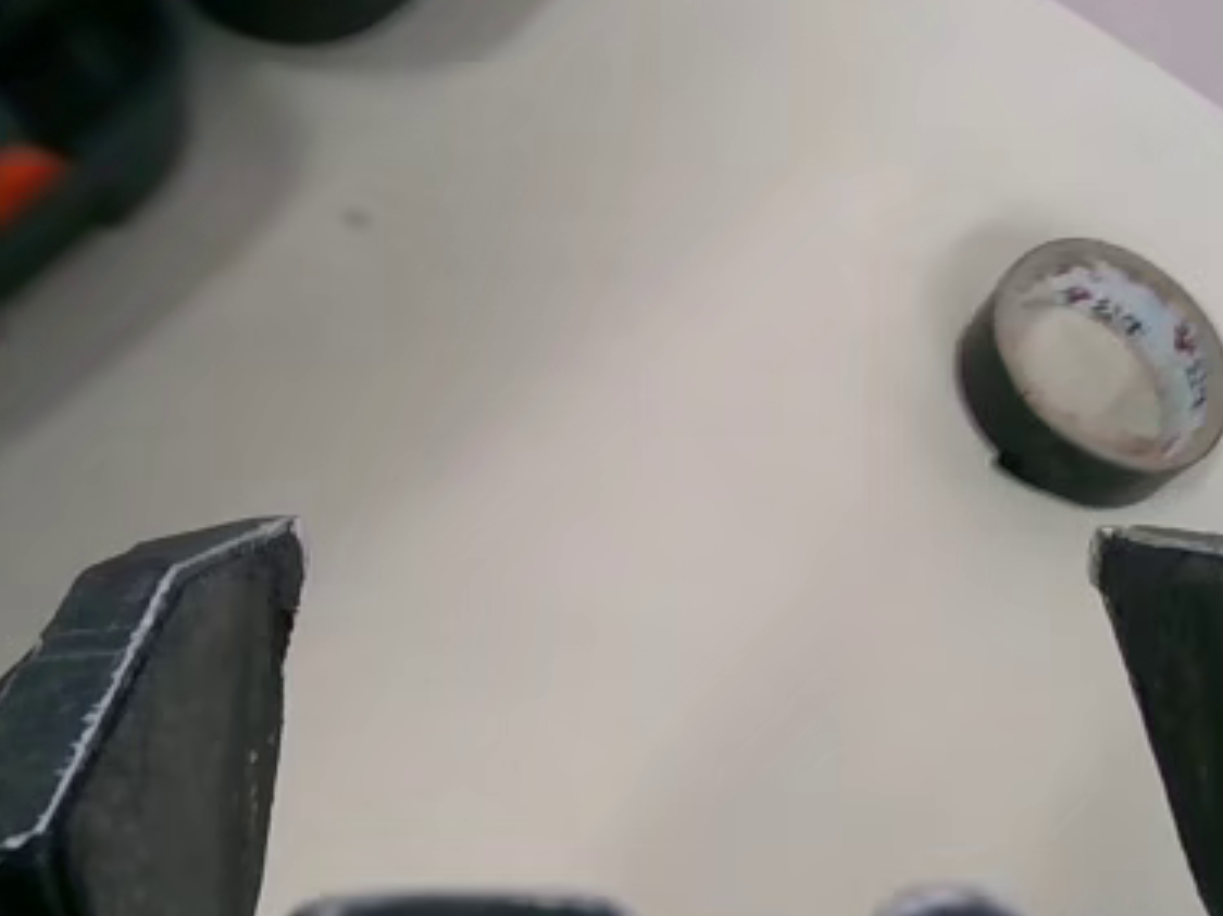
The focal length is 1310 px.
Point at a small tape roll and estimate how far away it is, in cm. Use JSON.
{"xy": [1094, 366], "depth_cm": 26.4}
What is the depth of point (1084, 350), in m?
0.27
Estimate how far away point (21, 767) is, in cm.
6.1
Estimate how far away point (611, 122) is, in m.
0.27
